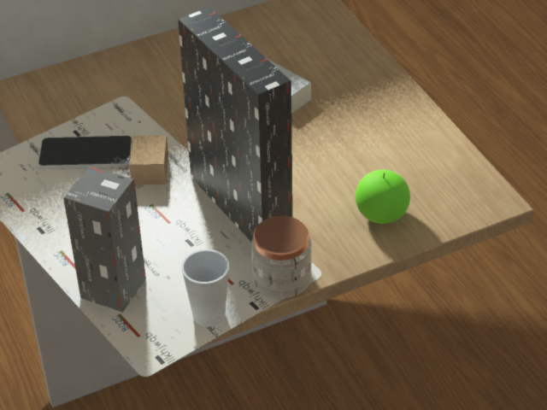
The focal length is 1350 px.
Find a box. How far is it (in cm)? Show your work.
Position in the image: (105, 237)
Opposite edges: (71, 243), (141, 235)
Span in the image = √((141 - 71)² + (243 - 235)²) = 70 px
Physical span ≈ 10.1 cm
Distance from the camera = focal length × physical span / span in the image = 1350 × 10.1 / 70 = 194.8 cm
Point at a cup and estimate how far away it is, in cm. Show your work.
Position in the image: (206, 285)
Opposite edges: (205, 249), (205, 326)
Span in the image = 326 - 249 = 77 px
Physical span ≈ 11.3 cm
Distance from the camera = focal length × physical span / span in the image = 1350 × 11.3 / 77 = 198.1 cm
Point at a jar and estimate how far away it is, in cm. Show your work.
Position in the image: (281, 257)
Opposite edges: (281, 216), (281, 297)
Span in the image = 297 - 216 = 81 px
Physical span ≈ 11.8 cm
Distance from the camera = focal length × physical span / span in the image = 1350 × 11.8 / 81 = 196.7 cm
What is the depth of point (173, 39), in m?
2.433
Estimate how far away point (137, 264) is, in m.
1.951
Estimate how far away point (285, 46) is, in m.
2.412
